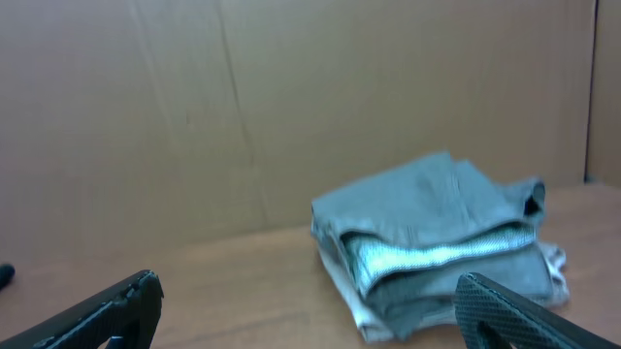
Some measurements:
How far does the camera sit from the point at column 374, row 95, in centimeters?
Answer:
Along the camera's viewing axis, the point at column 374, row 95 is 59cm out.
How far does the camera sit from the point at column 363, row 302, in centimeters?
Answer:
Along the camera's viewing axis, the point at column 363, row 302 is 34cm out.
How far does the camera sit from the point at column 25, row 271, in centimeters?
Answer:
Along the camera's viewing axis, the point at column 25, row 271 is 68cm out.
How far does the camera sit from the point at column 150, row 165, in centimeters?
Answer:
Along the camera's viewing axis, the point at column 150, row 165 is 62cm out.
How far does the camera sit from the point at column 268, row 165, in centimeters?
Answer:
Along the camera's viewing axis, the point at column 268, row 165 is 63cm out.
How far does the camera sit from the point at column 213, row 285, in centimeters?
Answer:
Along the camera's viewing axis, the point at column 213, row 285 is 50cm out.
